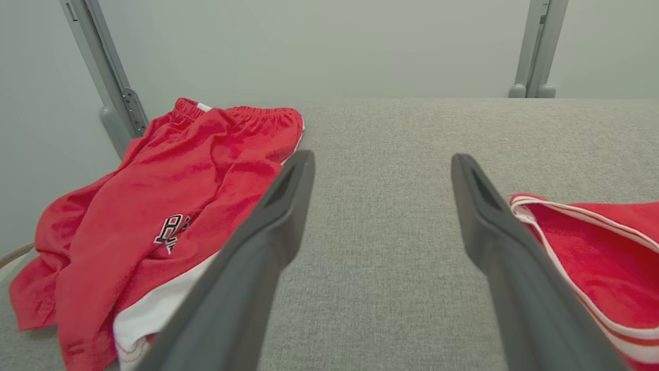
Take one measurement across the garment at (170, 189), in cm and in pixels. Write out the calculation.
True size ≈ 24.8 cm
Endpoints: (38, 327), (249, 108)
Size in pixels = sqrt((249 - 38)^2 + (327 - 108)^2) = 304 px
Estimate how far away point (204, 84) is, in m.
0.860
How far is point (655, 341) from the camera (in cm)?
15.5
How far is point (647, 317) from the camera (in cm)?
18.4
